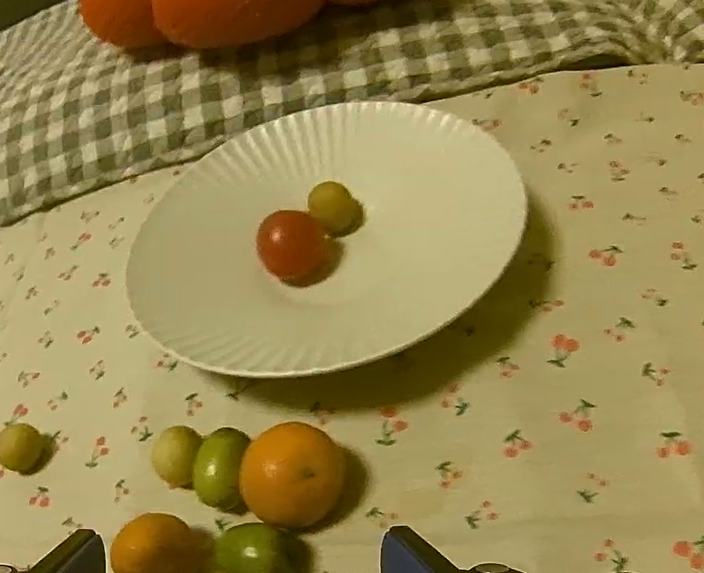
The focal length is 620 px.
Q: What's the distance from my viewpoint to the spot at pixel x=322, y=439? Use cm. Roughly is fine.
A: It's roughly 24 cm from the lens.
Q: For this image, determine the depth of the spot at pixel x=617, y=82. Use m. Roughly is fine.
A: 0.39 m.
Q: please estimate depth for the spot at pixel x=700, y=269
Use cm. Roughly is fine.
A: 28 cm from the camera.
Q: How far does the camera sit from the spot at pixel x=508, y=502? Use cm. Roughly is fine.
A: It's 23 cm away.
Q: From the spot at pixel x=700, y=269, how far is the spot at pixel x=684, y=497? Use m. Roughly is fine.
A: It's about 0.13 m.
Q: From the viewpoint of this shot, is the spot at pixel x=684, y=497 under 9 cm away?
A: No.
